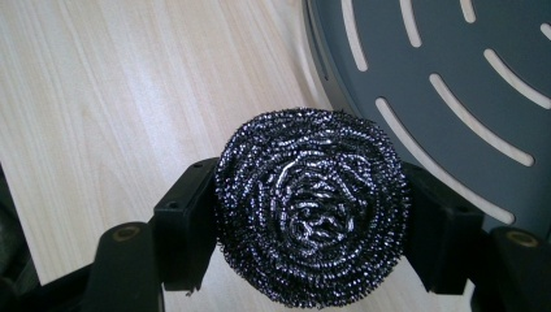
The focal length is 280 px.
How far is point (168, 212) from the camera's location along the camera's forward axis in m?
0.063

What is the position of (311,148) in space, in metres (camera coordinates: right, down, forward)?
(0.008, -0.002, 0.065)

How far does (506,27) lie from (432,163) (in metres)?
0.106

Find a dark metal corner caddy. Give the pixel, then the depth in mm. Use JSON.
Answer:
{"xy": [456, 78], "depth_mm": 190}

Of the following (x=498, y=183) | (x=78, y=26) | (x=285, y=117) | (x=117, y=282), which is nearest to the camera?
(x=117, y=282)

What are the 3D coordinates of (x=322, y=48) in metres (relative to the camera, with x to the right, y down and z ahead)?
(0.033, -0.073, 0.192)

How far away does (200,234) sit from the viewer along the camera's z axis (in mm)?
71

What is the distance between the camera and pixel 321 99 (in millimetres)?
194

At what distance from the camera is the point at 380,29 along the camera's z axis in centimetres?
19.4

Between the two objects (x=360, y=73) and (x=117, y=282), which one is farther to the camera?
(x=360, y=73)

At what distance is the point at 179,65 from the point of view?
0.201 m

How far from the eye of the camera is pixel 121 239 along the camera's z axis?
6.2cm

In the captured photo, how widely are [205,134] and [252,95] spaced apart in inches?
1.67

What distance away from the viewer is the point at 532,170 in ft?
0.604

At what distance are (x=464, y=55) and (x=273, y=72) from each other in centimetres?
13.1

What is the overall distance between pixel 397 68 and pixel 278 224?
0.170 metres

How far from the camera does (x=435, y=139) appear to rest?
18.9 cm
